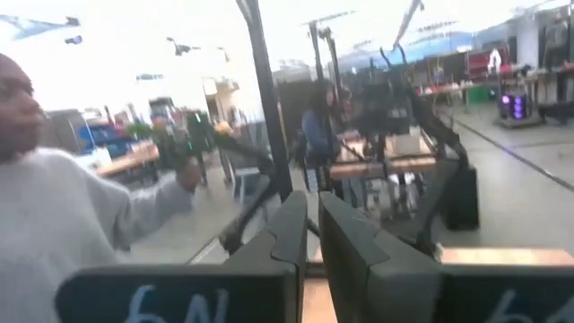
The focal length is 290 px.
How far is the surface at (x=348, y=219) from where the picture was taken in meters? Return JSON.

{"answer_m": 0.08}

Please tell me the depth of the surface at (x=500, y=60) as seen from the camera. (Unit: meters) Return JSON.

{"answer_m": 4.93}

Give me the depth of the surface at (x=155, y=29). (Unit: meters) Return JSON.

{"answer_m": 3.17}

